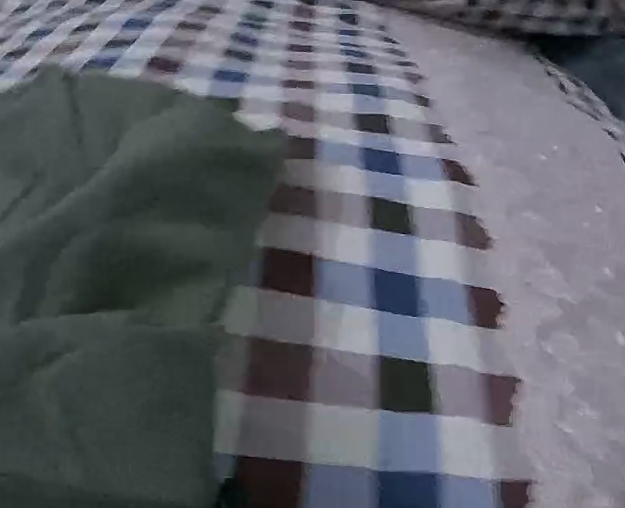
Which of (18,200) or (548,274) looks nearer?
(18,200)

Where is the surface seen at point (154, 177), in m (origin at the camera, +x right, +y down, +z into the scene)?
(-0.065, -0.034, 0.200)

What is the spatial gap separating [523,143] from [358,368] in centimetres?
27.3

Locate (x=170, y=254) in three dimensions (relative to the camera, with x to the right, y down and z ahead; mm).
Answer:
(-53, -1, 180)

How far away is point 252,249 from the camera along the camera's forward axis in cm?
21.5

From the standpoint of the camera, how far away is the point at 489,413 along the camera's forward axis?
0.586 feet

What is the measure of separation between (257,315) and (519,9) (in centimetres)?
63.3

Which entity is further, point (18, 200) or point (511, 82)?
point (511, 82)

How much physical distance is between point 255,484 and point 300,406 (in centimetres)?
3.3

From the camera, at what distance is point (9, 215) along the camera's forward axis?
7.53 inches

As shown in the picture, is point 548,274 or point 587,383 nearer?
point 587,383

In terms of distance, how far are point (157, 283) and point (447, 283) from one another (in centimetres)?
13.1

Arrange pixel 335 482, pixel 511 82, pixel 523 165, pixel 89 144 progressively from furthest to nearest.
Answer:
pixel 511 82
pixel 523 165
pixel 89 144
pixel 335 482

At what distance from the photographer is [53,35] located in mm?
391

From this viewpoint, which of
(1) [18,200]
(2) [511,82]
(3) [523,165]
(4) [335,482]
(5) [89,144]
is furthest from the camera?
(2) [511,82]

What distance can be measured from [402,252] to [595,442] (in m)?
0.12

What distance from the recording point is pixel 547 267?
0.825ft

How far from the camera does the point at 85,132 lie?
0.24 meters

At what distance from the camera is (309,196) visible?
250 millimetres

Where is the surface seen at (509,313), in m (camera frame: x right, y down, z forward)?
(0.095, 0.023, 0.220)

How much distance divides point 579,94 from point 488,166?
391 millimetres

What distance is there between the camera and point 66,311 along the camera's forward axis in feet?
0.50

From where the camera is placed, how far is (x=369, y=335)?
7.63 inches
